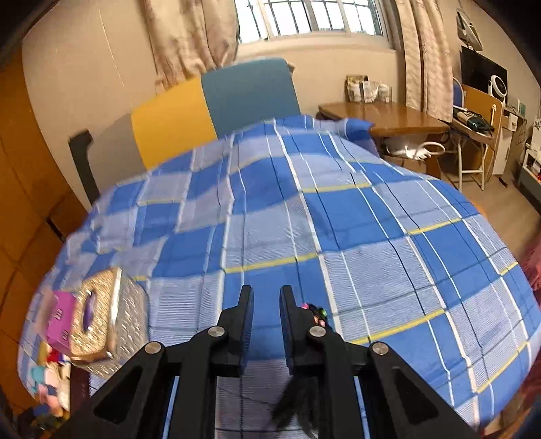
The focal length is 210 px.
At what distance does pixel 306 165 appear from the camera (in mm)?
478

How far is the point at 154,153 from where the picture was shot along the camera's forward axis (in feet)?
2.64

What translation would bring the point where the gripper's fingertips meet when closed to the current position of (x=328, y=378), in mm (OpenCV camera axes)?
(18, 7, -78)

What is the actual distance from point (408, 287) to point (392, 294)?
3.2 centimetres

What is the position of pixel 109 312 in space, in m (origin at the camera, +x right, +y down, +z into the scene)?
(-0.225, 0.111, 0.221)

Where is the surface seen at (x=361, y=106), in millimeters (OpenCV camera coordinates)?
(522, -704, 884)

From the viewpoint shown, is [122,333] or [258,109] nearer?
[122,333]

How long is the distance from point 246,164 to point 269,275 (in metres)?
0.33

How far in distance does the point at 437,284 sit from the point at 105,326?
0.50 m

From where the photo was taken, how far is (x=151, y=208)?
1.938 feet

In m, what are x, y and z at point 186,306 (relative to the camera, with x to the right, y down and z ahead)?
(-0.139, 0.123, 0.330)

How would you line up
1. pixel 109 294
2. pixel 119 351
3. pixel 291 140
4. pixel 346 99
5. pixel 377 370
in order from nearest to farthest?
pixel 377 370, pixel 119 351, pixel 109 294, pixel 291 140, pixel 346 99

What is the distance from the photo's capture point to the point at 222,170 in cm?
61.1

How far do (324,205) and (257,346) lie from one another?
296 millimetres

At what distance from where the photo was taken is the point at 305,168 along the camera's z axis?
0.47 m

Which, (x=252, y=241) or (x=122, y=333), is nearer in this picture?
(x=122, y=333)

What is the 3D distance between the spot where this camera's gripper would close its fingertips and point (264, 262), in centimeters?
23.6

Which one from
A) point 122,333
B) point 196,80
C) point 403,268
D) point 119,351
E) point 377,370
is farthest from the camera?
point 196,80

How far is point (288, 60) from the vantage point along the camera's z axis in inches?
32.85

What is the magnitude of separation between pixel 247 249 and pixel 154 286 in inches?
8.19

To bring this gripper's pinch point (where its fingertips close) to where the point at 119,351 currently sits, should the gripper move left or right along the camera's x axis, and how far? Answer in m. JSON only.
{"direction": "left", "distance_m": 0.194}

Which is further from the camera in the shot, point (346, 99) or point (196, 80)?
point (346, 99)

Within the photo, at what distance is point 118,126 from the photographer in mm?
726

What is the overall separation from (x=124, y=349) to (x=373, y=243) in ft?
1.41

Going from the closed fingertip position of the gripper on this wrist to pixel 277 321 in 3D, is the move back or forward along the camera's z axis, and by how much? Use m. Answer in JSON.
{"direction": "forward", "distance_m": 0.154}

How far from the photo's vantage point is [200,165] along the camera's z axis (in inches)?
28.27

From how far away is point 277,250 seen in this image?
14.81 inches
